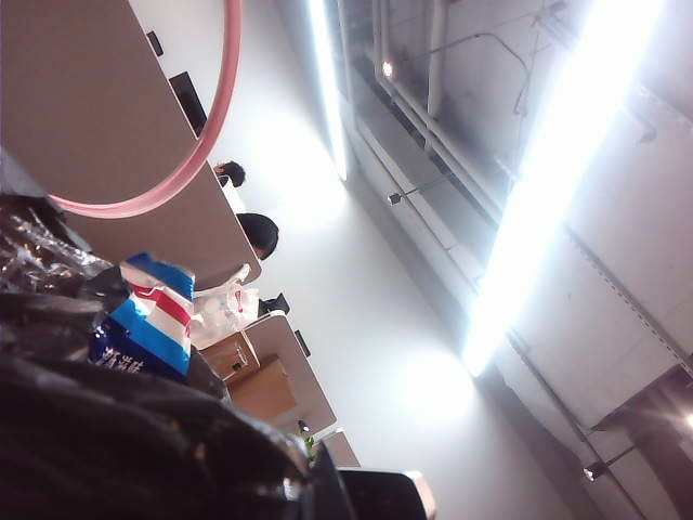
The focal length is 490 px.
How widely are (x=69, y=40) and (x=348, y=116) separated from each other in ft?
18.706

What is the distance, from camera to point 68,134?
0.659 metres

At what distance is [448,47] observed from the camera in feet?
13.943

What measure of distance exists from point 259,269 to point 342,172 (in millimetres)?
5393

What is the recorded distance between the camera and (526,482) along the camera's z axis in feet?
15.184

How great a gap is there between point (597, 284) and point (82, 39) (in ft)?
9.787

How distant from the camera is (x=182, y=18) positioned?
5.036 metres

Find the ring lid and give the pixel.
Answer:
[207,130]

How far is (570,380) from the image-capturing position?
3822mm

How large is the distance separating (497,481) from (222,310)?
4386 millimetres

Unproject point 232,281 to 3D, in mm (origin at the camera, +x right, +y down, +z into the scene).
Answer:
(-264, 42, 1050)

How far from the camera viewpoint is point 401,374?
503.3 cm

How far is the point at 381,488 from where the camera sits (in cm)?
20.7

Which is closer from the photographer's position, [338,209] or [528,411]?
[528,411]

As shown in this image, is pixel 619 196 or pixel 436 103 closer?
pixel 619 196

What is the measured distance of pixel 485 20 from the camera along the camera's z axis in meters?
3.661

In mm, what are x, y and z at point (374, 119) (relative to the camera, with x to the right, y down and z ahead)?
(218, -1681, 5820)

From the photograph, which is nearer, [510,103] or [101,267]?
[101,267]
